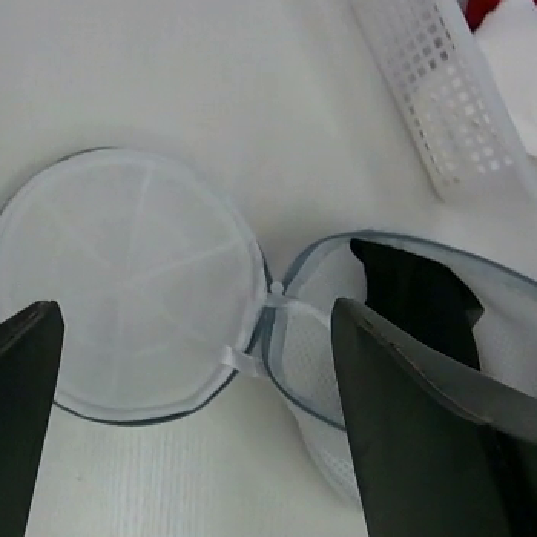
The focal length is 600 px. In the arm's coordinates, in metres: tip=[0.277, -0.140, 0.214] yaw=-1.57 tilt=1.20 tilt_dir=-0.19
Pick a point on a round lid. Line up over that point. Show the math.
Round lid: at (115, 233)
Going straight down, the gripper lands at: (37, 368)
Error right in the picture: about 0.040 m
Error up in the picture: about 0.080 m
Picture right, in the arm's axes = (cos(yaw), sin(yaw)) = (cos(-1.57), sin(-1.57)) = (0.001, -1.000)
Picture up, in the arm's axes = (-sin(yaw), cos(yaw)) = (1.000, 0.001)
Move = error right * picture right + error up * picture up = 0.040 * (0.001, -1.000) + 0.080 * (1.000, 0.001) = (0.080, -0.040) m
Target = tip + move = (0.277, -0.140) + (0.080, -0.040) = (0.357, -0.180) m
Length of the move = sqrt(0.080^2 + (-0.040)^2) = 0.089 m
Lined up to begin with (within 0.02 m)? 0.089 >= 0.02, so no
